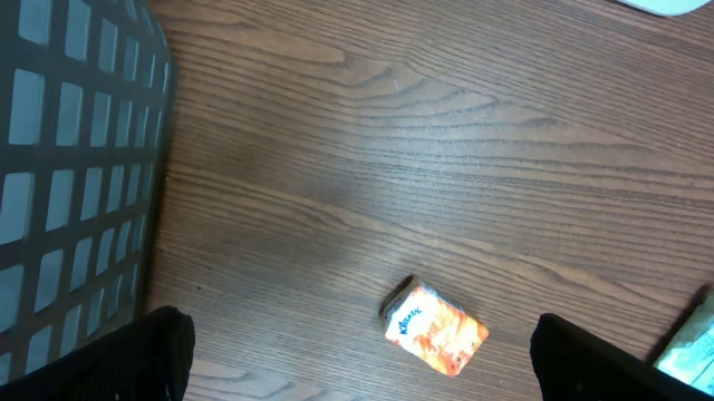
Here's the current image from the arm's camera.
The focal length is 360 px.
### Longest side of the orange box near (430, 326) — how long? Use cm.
8.1 cm

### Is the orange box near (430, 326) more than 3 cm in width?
Yes

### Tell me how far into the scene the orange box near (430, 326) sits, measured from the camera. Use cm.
29.4 cm

